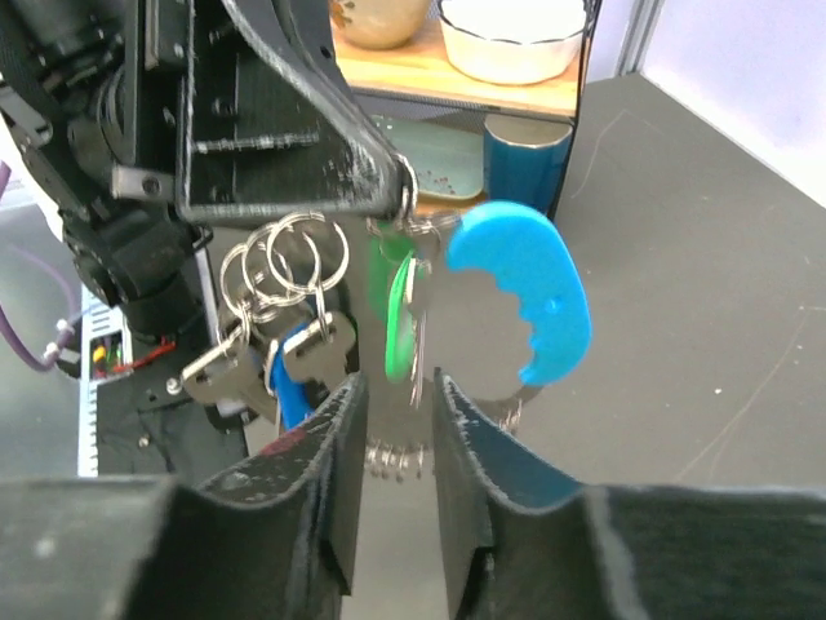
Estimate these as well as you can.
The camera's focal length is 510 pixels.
Input: Applying a synthetic depth-of-field filter focused right near the lens, which would lose less detail, the blue cup or the silver key seen at x=314, y=358?
Output: The silver key
Input: Splitting the image with a vertical line between the silver key seen at x=314, y=358 and the blue cup, is the silver key seen at x=314, y=358 in the left or right part?
Output: Left
Input: After mirroring the image horizontally, which of the two has the larger x coordinate, the blue cup or the silver key seen at x=314, y=358?
Output: The silver key
Input: For an observer way out past the silver key seen at x=314, y=358 and the blue cup, facing the camera, which would be the foreground object, the blue cup or the silver key seen at x=314, y=358?
Output: The blue cup
